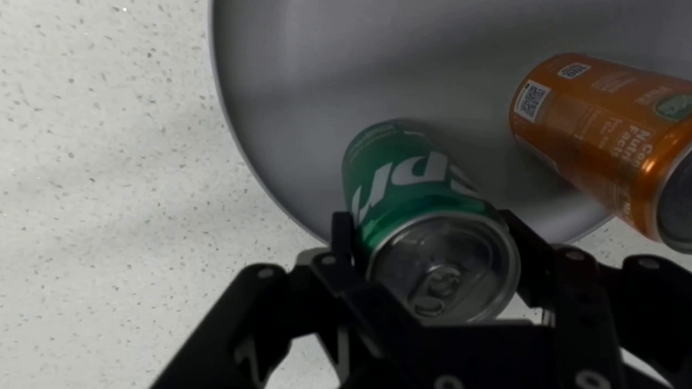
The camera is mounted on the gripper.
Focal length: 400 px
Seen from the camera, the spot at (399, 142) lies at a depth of 183 mm.
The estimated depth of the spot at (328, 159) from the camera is 227 mm.
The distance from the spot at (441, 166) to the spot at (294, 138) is 91 mm.
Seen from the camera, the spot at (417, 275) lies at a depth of 142 mm.
